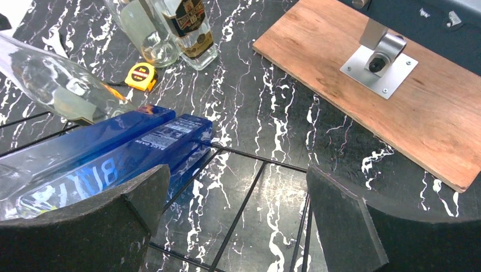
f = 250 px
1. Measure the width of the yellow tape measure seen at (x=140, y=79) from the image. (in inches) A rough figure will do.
Around 2 in across.
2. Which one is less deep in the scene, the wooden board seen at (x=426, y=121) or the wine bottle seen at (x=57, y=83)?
That would be the wine bottle.
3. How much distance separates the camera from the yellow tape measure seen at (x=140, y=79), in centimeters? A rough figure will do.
50 cm from the camera.
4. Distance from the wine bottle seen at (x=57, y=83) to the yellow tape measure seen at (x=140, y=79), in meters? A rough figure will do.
My estimate is 0.18 m.
